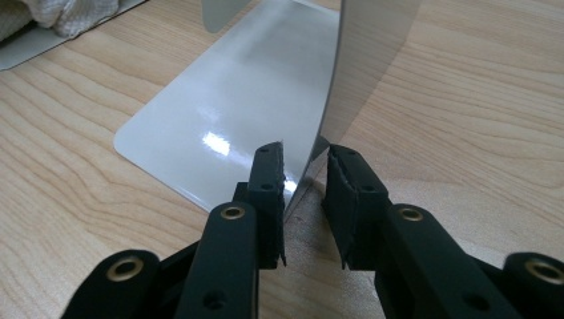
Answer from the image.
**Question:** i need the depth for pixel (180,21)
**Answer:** 17.0 cm

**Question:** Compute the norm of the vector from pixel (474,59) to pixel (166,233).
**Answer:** 17.0 cm

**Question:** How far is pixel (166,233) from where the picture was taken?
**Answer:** 10.6 cm

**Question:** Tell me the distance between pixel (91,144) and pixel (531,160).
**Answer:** 18.8 cm

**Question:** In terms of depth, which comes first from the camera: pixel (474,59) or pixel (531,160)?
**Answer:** pixel (531,160)

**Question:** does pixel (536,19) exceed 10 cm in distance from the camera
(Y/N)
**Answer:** Y

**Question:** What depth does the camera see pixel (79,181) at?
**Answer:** 11.7 cm

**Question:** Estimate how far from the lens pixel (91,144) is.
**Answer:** 12.6 cm

